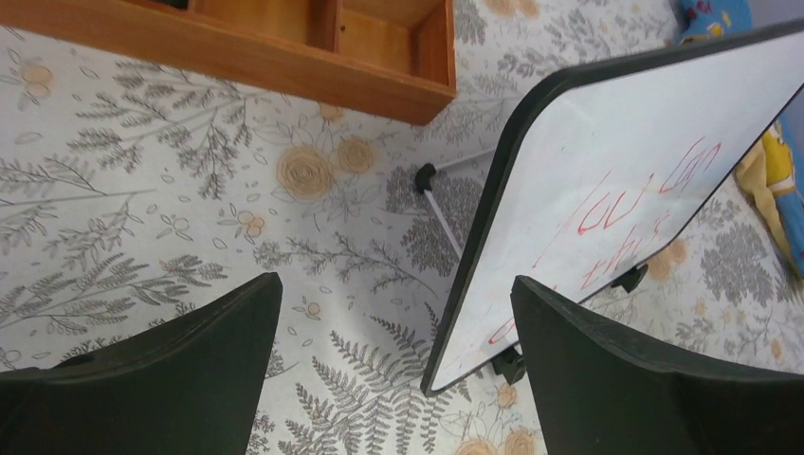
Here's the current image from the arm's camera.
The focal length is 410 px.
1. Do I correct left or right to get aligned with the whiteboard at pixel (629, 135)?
right
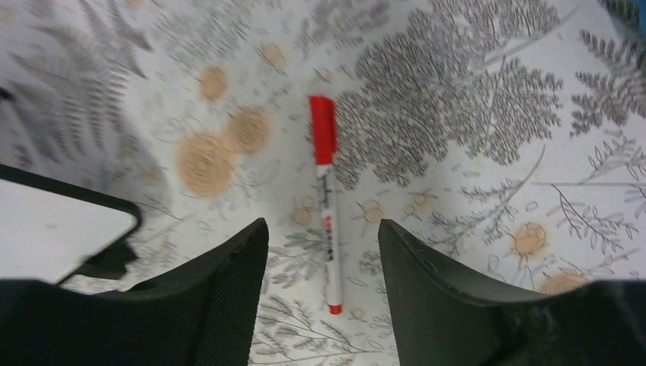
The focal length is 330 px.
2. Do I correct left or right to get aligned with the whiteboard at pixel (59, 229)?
left
